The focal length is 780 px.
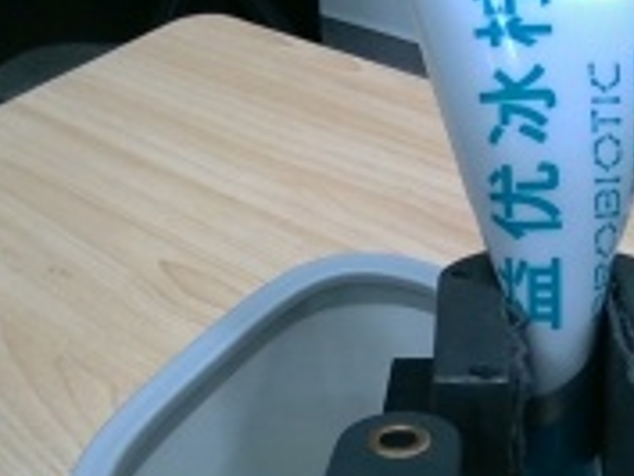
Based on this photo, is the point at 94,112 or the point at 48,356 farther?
the point at 94,112

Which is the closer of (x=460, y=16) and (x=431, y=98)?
(x=460, y=16)

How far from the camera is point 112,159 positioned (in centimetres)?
39.1

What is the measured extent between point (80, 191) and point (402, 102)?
6.25 inches

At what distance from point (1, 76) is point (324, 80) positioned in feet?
4.11

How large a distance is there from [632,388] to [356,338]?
0.272 ft

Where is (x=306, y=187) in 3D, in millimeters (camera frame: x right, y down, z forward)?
(-3, -22, 358)

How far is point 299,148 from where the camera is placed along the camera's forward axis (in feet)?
1.26

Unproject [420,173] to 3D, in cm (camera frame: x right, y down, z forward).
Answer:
(4.9, -3.0, 35.9)

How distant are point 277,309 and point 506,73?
2.89 inches

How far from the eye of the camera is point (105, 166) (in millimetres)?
386

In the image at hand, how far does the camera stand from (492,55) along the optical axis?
8.2 centimetres

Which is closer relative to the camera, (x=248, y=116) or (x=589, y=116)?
(x=589, y=116)

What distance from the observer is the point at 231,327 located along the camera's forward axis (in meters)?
0.14

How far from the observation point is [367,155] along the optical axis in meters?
0.37

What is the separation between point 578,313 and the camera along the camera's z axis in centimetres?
8.6

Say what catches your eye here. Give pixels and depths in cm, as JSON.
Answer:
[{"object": "tube", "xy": [567, 55], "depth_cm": 7.9}]

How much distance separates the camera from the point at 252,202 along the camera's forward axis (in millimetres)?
354
